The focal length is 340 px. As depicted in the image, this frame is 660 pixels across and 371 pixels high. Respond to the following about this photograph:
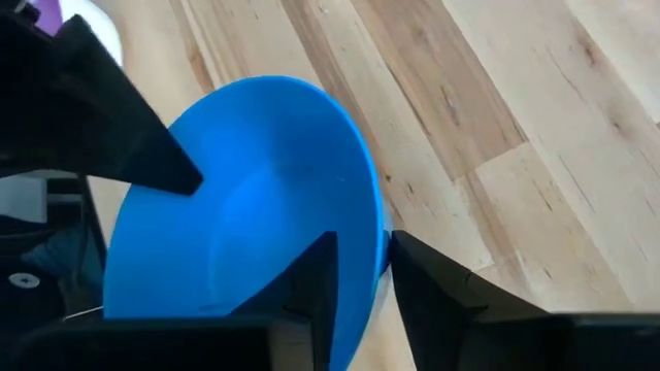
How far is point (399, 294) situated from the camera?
0.309 feet

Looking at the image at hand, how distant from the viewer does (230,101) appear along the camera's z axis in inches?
5.62

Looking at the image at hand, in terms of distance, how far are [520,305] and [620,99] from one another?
0.147 meters

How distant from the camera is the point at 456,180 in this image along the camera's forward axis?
7.41 inches

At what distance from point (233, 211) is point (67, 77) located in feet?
0.270

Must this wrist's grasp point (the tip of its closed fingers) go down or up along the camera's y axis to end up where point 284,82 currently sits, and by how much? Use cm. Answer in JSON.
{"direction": "up", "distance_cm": 5.8}

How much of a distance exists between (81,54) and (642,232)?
231 millimetres

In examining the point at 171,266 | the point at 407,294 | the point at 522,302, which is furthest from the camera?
the point at 171,266

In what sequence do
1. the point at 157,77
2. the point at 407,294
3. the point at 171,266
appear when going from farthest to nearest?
the point at 157,77
the point at 171,266
the point at 407,294

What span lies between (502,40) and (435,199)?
0.092m

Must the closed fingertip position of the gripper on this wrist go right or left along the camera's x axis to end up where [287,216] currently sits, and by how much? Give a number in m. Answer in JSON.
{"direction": "left", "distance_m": 0.033}

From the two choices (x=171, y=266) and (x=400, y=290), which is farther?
(x=171, y=266)

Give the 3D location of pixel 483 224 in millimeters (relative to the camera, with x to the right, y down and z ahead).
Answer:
(79, 20, 182)

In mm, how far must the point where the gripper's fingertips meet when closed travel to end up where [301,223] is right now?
47

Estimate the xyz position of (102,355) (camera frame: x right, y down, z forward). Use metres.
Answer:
(-0.025, 0.018, 0.036)

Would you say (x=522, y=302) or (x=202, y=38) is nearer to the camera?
(x=522, y=302)

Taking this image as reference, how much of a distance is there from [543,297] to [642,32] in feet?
0.427

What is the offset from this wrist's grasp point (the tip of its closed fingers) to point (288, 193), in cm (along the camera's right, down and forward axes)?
(-3.3, -1.6, 4.5)

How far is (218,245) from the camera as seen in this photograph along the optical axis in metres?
0.161

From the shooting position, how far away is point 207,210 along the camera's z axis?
16.1 cm

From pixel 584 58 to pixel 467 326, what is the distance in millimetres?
164

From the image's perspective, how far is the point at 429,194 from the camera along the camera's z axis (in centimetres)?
19.6

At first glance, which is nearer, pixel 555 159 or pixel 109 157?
pixel 109 157

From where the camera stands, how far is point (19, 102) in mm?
102

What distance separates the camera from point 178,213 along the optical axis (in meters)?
0.154

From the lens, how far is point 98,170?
12.3 cm

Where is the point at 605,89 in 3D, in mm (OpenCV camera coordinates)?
(125, -46, 155)
